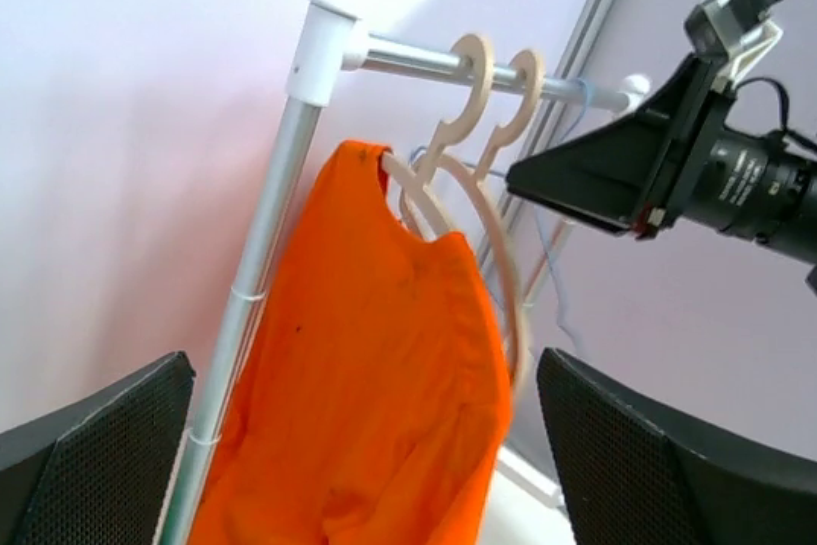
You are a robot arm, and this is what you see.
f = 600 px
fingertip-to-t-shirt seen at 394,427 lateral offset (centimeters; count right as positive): 2.1
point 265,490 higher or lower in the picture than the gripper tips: lower
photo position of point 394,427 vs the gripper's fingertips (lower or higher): lower
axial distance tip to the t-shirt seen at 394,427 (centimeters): 12.1
